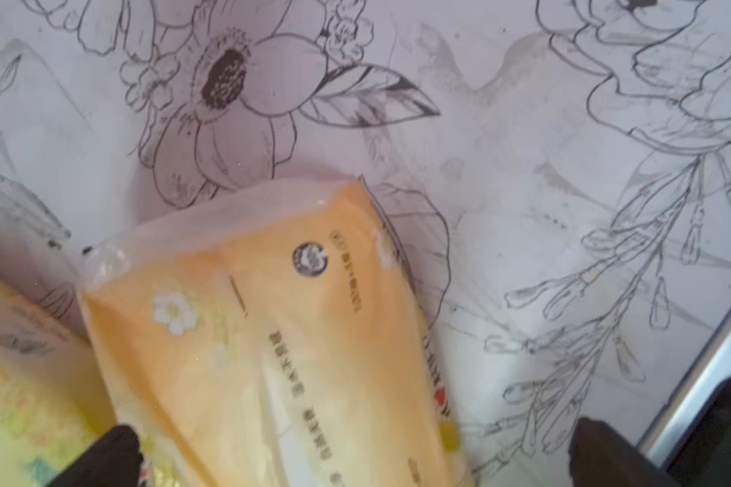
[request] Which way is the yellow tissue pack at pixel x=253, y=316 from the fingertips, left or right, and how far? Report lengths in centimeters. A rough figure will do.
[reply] 3 left
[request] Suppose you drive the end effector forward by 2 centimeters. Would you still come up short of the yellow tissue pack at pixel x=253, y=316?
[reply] Yep
